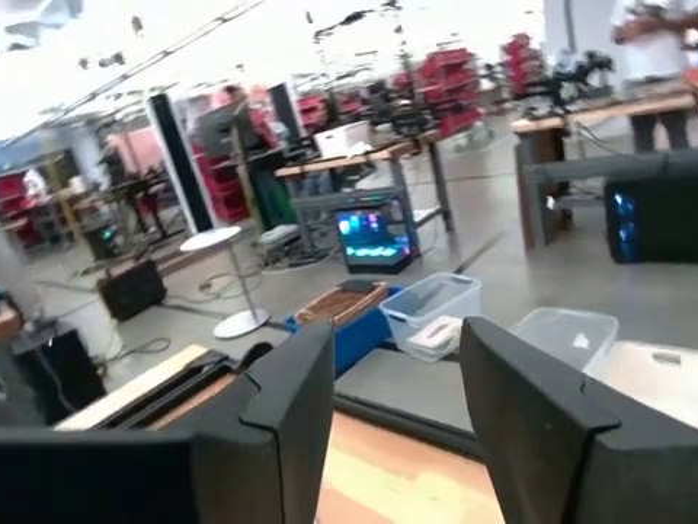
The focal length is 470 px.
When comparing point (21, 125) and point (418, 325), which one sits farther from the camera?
point (21, 125)

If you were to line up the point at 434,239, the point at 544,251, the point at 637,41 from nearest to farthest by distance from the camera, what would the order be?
the point at 637,41
the point at 544,251
the point at 434,239

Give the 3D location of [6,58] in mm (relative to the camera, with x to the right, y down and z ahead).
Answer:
(-3304, -1956, 4569)

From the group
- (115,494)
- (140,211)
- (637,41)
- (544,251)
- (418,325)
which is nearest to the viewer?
(115,494)

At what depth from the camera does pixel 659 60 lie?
273.4cm

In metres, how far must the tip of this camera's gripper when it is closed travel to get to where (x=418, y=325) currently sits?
2.422

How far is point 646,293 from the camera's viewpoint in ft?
7.858

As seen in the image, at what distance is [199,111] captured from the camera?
507.5 centimetres

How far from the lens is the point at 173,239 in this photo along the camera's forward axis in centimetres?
527.8

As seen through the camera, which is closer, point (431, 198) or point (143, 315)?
point (143, 315)

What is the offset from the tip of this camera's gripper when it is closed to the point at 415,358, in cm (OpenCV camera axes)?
(32.9, 47.9, 234.2)

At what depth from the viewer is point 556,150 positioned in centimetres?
311.5

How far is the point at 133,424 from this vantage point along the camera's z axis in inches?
29.28

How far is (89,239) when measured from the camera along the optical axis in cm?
516.1

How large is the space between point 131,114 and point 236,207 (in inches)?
58.42

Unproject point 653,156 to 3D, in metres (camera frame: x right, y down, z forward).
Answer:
(1.646, -0.569, 2.548)

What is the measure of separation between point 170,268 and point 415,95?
2.998m

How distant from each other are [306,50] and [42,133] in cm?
283.7

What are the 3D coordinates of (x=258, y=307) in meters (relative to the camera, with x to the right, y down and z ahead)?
(-0.681, 0.344, 3.576)

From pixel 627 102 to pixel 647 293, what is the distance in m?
1.059

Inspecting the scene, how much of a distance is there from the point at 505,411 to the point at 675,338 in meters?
2.355

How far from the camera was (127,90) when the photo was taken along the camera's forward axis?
5.015 meters

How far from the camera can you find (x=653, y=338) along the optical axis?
203.1 centimetres

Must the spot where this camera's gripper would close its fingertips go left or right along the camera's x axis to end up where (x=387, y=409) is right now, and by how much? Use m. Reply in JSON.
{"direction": "right", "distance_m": 0.037}

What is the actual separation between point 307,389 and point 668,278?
9.537 feet

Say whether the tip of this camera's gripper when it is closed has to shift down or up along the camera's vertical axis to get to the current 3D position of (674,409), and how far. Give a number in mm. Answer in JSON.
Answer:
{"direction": "down", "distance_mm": 420}

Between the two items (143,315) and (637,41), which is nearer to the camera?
(637,41)
